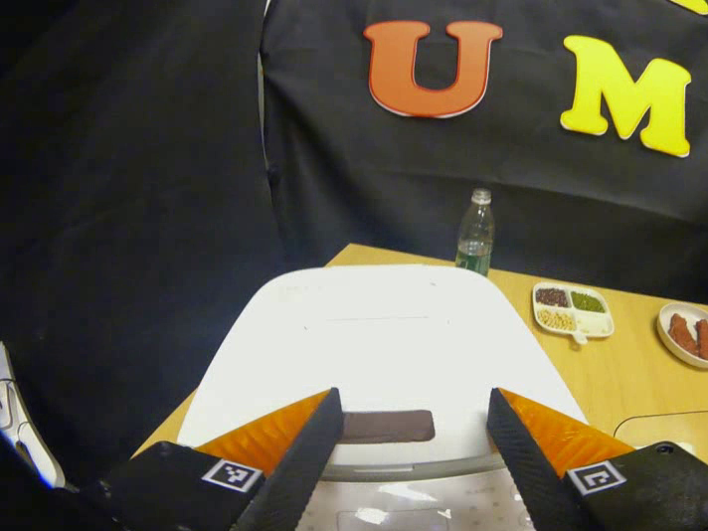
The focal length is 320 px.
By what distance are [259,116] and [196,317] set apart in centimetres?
57.8

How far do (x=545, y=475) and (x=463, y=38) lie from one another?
766 mm

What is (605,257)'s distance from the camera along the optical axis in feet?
1.899

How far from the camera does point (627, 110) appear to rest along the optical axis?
15.59 inches

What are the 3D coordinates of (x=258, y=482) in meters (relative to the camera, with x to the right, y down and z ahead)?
(-0.034, 0.072, 0.071)

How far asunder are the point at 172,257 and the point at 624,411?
35.01 inches

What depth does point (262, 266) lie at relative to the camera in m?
0.856

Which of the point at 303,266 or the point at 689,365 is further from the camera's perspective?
the point at 303,266

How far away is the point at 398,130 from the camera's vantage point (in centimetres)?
63.0

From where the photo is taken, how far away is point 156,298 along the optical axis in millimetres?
639

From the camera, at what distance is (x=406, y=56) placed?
54.7 cm

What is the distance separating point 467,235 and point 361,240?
1.176 ft

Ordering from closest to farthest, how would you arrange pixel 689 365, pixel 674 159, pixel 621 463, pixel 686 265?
pixel 621 463 < pixel 689 365 < pixel 674 159 < pixel 686 265

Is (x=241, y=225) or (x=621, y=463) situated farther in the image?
(x=241, y=225)

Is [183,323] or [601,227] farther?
[183,323]

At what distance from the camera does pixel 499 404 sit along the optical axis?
13.0cm

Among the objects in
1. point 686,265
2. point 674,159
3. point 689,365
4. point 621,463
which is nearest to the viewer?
point 621,463

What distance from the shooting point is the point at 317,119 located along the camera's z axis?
26.53 inches

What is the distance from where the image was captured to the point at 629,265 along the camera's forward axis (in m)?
0.557

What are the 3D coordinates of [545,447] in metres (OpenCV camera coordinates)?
(0.063, 0.076, 0.080)

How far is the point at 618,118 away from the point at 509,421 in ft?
2.313

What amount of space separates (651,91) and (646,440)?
743 mm

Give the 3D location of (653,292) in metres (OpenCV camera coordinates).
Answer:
(0.772, 0.084, 0.552)
